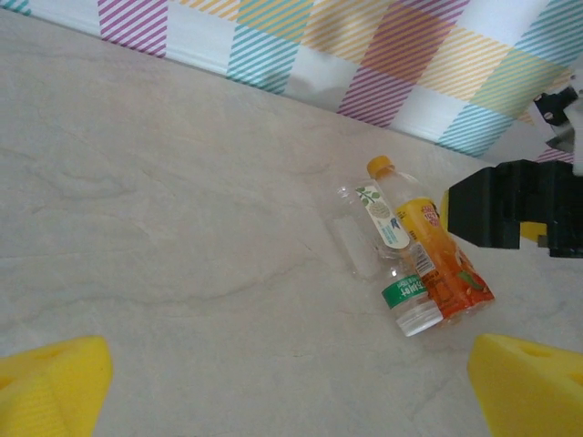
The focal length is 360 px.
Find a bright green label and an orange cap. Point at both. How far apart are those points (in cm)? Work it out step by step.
Bright green label: at (410, 287), depth ≈ 33.4 cm
Orange cap: at (379, 163), depth ≈ 43.5 cm
Offset in the image plane ≈ 13.2 cm
Depth offset = 43.5 - 33.4 = 10.1 cm
Straight-line distance = sqrt(offset in the image plane^2 + depth offset^2) = sqrt(13.2^2 + 10.1^2) = 16.6 cm
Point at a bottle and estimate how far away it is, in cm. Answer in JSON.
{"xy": [452, 281], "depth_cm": 34.2}
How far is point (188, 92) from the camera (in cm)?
47.2
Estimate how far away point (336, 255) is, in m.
0.389
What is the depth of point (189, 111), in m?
0.452
